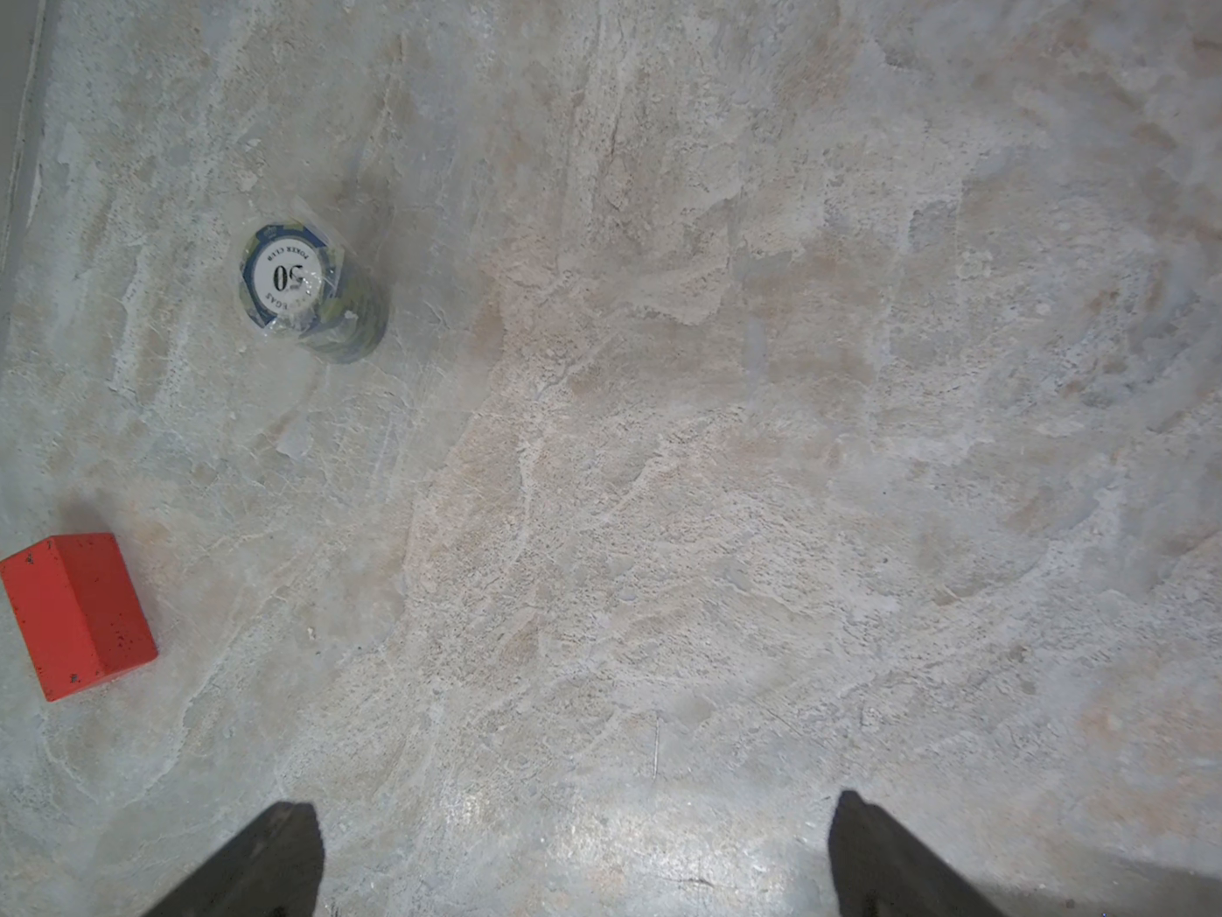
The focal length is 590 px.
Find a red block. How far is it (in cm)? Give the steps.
Position in the image: (77, 612)
Endpoints: (49, 537), (104, 681)
Size in the image = √((104 - 49)² + (681 - 537)²) = 154 px
Real size ≈ 5.8 cm
Depth = focal length · real size / size in the image = 590 · 5.8 / 154 = 22.2 cm
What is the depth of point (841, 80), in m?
0.24
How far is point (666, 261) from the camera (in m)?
0.24
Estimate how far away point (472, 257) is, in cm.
25.0
